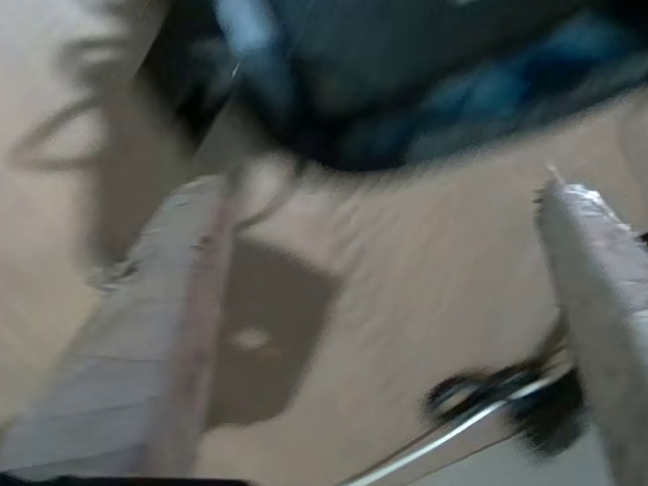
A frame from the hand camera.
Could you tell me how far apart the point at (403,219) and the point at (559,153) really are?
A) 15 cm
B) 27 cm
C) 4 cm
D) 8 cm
A

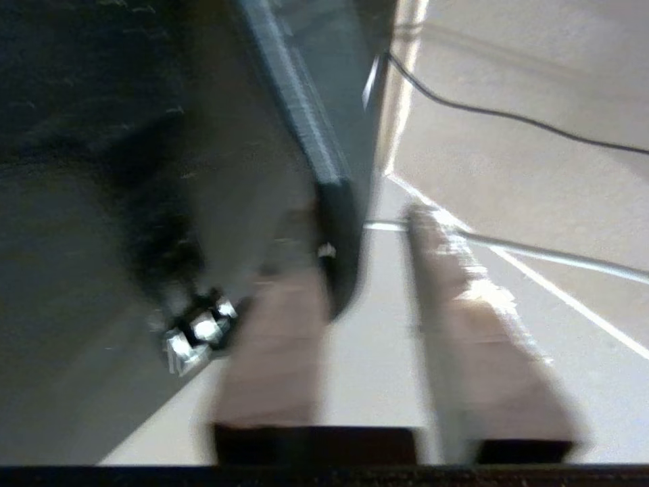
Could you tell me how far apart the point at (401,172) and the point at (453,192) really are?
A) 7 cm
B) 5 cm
A

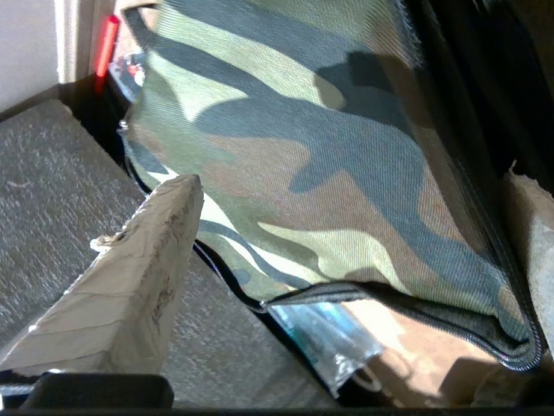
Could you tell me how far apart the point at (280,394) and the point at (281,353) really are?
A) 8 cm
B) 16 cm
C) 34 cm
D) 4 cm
A

